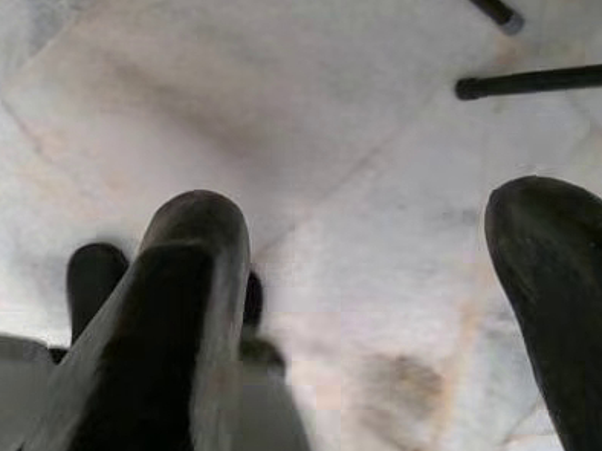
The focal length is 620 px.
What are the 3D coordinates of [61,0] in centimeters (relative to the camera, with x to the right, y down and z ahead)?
(-24.9, -23.3, 62.3)

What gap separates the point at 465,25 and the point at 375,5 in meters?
0.099

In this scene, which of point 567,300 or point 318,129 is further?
point 318,129

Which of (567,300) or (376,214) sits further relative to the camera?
(376,214)

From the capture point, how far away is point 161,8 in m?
0.627

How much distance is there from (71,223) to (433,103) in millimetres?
399

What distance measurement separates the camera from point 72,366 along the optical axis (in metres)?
0.068

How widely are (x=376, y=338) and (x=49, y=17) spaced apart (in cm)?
47.9

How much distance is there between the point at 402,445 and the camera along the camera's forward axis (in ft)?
2.193

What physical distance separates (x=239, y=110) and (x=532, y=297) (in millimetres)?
570

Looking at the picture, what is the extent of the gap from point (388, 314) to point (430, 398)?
10.0cm

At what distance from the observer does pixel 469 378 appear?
2.192 feet

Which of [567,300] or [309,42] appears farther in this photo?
[309,42]

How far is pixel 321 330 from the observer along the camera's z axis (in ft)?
2.152

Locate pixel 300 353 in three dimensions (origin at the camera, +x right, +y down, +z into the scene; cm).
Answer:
(-0.1, 13.4, 65.6)

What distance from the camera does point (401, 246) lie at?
0.656 meters

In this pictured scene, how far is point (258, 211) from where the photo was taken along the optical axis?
64.4 cm

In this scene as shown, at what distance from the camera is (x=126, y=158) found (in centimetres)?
63.3

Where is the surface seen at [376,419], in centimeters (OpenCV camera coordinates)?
(8.0, 20.4, 66.5)

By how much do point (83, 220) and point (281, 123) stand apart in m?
0.229

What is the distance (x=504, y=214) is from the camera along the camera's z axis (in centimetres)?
9.8
